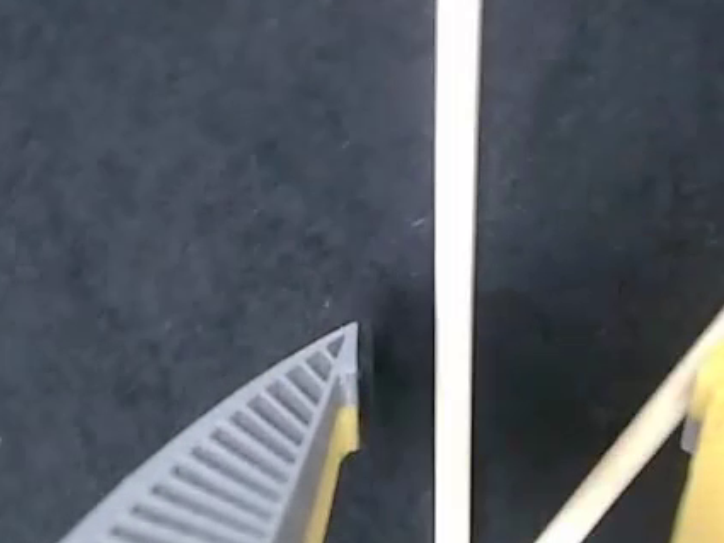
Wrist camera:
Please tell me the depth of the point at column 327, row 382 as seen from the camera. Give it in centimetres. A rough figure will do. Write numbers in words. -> Twelve centimetres.
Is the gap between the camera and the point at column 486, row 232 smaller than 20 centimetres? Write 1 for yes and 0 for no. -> 1
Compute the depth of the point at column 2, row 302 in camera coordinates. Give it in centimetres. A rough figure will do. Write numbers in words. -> Fifteen centimetres.
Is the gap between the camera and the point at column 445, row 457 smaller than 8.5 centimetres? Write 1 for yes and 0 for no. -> 0
